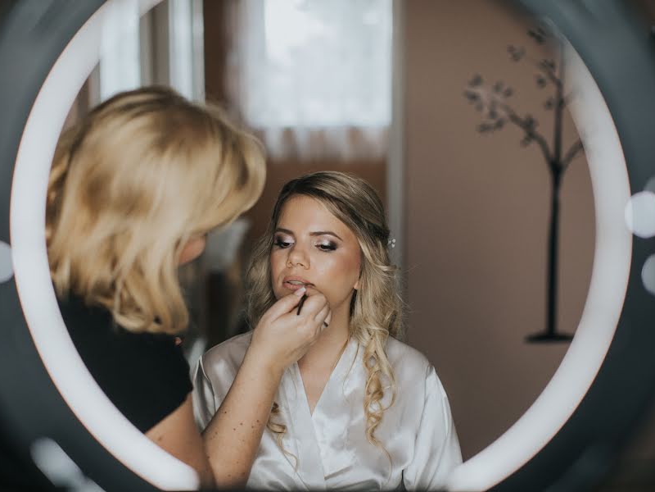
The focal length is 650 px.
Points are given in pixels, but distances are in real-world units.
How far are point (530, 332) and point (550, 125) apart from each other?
0.51m

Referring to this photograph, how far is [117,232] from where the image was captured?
60 centimetres

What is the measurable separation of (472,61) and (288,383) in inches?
44.7

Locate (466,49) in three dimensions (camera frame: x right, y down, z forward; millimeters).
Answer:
(343, -484, 1619)

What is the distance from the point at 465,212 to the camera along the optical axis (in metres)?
1.66

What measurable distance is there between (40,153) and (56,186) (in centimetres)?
3

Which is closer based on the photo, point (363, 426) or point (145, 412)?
point (145, 412)

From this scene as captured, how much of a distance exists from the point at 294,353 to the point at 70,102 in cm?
32

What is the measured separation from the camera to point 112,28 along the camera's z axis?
642 millimetres

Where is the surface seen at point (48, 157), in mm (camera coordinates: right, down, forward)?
(-253, -80, 594)

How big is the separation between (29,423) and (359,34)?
7.15ft

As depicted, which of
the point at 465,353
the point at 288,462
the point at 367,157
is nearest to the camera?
the point at 288,462

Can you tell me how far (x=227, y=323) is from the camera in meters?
1.93

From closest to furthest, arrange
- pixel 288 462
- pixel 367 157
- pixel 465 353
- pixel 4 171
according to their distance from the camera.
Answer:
pixel 4 171, pixel 288 462, pixel 465 353, pixel 367 157

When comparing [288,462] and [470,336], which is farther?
[470,336]

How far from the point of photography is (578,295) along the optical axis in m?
1.64

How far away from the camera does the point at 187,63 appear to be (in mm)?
2170

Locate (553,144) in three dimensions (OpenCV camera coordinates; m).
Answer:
(0.56, -0.25, 1.62)

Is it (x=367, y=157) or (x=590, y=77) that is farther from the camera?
(x=367, y=157)

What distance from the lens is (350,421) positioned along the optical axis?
755 millimetres

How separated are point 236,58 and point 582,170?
6.11 feet

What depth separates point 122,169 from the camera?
0.59m

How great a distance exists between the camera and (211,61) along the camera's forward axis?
307 cm
